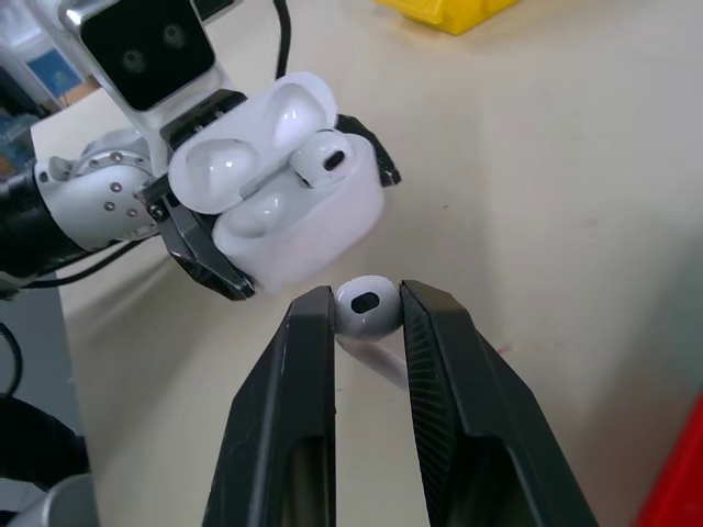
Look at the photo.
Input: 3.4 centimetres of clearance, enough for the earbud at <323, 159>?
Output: yes
